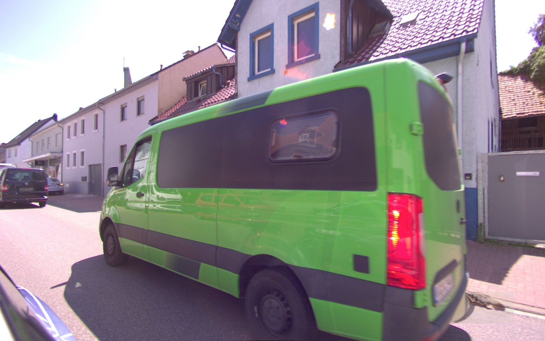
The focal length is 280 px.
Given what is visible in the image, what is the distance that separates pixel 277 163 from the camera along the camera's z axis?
2.39 metres

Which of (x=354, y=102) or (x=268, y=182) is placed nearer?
(x=354, y=102)

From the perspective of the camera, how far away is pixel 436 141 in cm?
166

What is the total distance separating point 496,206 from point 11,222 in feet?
40.8

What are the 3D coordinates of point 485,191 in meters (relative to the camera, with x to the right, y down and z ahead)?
(1.12, 0.11, 1.47)

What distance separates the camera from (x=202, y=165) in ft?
10.2

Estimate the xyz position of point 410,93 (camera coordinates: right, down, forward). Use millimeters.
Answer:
(943, -489, 1875)

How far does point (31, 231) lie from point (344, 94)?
9.41 metres

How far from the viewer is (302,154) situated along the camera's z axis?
7.23ft

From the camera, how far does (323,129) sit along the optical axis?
2.13 m

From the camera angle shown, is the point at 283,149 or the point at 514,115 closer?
the point at 514,115

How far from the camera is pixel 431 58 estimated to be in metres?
1.74

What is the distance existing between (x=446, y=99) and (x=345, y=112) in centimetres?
70

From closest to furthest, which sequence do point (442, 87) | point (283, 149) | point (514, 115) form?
point (514, 115)
point (442, 87)
point (283, 149)

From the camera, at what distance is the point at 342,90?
212 cm

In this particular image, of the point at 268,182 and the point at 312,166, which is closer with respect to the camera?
the point at 312,166

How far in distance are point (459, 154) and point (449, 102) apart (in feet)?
1.06

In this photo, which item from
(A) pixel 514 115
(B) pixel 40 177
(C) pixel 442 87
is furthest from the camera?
(B) pixel 40 177

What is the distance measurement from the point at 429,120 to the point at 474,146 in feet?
0.94

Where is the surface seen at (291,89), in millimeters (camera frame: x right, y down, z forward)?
(203, -666, 2425)

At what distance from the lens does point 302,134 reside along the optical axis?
2.24 m

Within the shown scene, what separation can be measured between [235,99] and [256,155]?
0.74 meters

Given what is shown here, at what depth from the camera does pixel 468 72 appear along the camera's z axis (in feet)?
5.20
